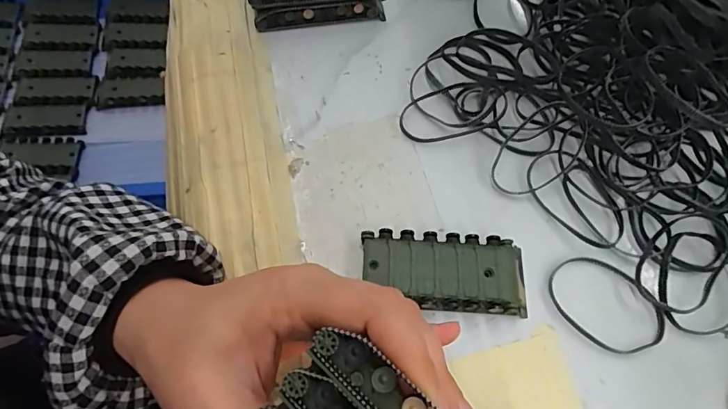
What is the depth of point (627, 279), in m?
0.266
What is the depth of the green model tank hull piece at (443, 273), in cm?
26.7
